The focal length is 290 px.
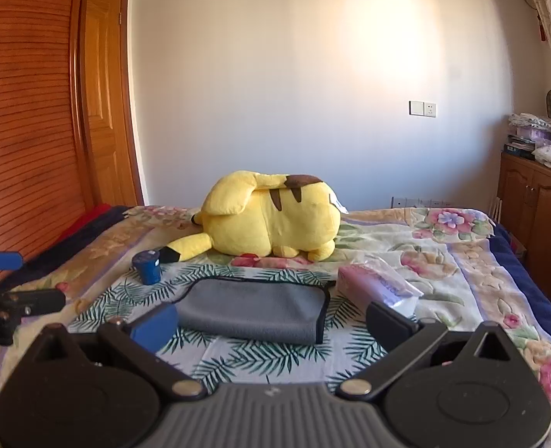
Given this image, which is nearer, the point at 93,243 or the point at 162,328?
the point at 162,328

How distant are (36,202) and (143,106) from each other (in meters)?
1.30

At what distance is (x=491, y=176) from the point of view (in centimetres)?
140.7

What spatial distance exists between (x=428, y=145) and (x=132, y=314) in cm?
165.3

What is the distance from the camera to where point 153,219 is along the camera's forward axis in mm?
978

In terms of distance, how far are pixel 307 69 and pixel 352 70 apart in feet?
0.84

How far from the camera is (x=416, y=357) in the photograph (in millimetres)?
65

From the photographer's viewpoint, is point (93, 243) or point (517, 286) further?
point (93, 243)

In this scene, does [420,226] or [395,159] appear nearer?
[420,226]

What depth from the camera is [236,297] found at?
550 millimetres

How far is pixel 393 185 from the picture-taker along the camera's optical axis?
160.5 cm

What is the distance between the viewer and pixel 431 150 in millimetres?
1470

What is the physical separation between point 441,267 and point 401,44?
1.34 meters

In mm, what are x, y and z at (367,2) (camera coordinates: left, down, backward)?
(-530, -1295, -1231)

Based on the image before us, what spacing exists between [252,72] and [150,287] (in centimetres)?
140.7

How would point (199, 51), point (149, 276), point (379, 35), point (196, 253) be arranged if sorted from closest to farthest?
point (149, 276)
point (196, 253)
point (379, 35)
point (199, 51)

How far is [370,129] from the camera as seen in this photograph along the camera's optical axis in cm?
152.1

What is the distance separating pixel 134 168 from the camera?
1.83 metres

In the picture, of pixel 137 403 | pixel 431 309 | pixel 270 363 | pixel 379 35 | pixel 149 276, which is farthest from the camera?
pixel 379 35

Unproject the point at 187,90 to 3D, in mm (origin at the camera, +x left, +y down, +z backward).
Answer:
(559, -856, -1639)

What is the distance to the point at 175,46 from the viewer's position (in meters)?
1.53

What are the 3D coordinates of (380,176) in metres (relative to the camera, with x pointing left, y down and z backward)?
(-0.616, -0.286, -1.604)

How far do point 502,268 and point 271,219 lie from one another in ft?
2.18
